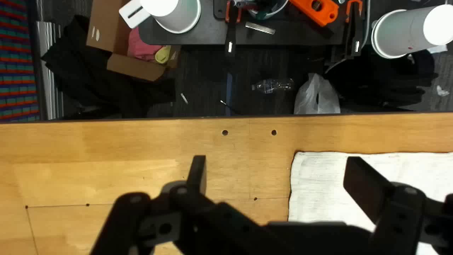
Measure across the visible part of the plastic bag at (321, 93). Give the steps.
Actual size ≈ 19.4 cm
Edges: (297, 93), (337, 93)
Size in pixels = 337 - 297 = 40 px
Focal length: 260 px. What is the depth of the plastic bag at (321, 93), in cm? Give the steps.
Depth = focal length · actual size / size in pixels = 260 · 19.4 / 40 = 126.1 cm
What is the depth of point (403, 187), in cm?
12.0
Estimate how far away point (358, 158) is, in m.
0.150
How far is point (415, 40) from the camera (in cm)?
43.8
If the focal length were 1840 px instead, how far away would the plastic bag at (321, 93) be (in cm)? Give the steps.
Depth = focal length · actual size / size in pixels = 1840 · 19.4 / 40 = 892.4 cm
